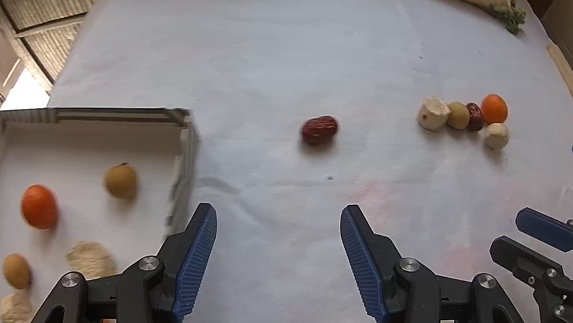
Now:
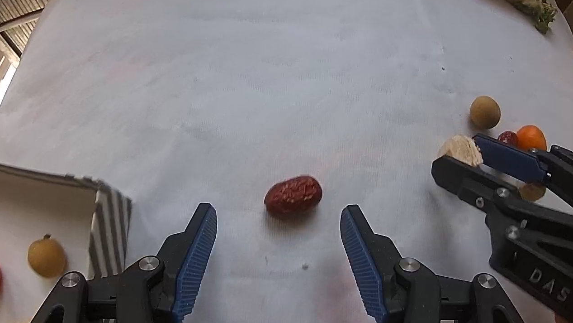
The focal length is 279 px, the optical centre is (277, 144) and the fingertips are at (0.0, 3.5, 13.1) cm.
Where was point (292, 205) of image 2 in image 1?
[320, 131]
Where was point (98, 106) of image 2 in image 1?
[164, 78]
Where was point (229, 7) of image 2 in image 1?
[262, 14]
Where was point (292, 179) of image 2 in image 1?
[318, 117]
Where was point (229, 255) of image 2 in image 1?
[274, 171]
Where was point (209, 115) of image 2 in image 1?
[257, 83]
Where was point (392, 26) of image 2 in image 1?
[382, 29]
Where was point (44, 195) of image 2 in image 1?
[118, 137]
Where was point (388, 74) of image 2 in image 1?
[380, 60]
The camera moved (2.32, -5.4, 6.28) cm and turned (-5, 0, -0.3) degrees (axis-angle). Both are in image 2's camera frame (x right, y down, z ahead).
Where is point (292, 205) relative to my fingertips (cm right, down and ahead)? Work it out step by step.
Same point in image 1: (320, 131)
Lens distortion: small
With the camera's turn undone = (320, 131) rotated by (5, 0, 0.3) degrees = (320, 107)
Shift in y = 107 − 205 = -98 px
Pixels from centre = 107 − 144 = -37 px
Depth = (focal length × move down − pixels from centre × move ahead) / shift = (279 × (-5.4) − (-37) × 6.28) / (-98) = (-1506.6 − (-232.36)) / (-98) = -1274.24 / (-98) = 13.0 cm
Right of the camera = (x − centre x) × depth / focal length = (292 − 277) × 13.0 / 279 = 0.7 cm
Down from the camera = (y − centre y) × depth / focal length = (205 − 144) × 13.0 / 279 = 2.8 cm
From the fingertips = (right, down, depth) − fingertips = (0.7, 2.8, 13.0) − (0.0, 3.5, 13.1) = (0.7, -0.7, -0.1) cm
Is that point where the fingertips would close? yes
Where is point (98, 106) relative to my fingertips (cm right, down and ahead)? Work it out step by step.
Same point in image 1: (164, 78)
Lens distortion: too large to triangulate
Depth ≈ 16.2 cm
Right of the camera ≈ -12.3 cm
Down from the camera ≈ -2.6 cm
From the fingertips = (right, down, depth) − fingertips = (-12.3, -2.6, 16.2) − (0.0, 3.5, 13.1) = (-12.3, -6.1, 3.1) cm
Is that point where the fingertips would close? no
